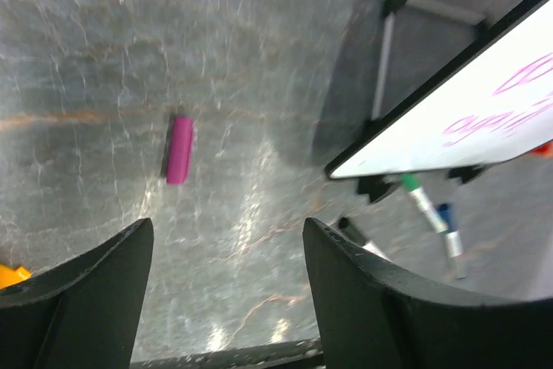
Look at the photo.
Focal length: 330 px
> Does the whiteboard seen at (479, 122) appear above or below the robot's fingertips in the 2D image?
The whiteboard seen at (479, 122) appears above the robot's fingertips in the 2D image.
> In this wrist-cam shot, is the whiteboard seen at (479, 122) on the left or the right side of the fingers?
Right for the whiteboard seen at (479, 122).
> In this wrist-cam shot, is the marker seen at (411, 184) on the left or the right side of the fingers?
Right for the marker seen at (411, 184).
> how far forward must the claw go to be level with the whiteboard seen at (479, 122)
Roughly 104 millimetres.
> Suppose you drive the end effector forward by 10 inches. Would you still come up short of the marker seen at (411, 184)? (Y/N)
N
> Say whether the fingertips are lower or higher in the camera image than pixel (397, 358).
In the camera image, the fingertips appear higher than pixel (397, 358).
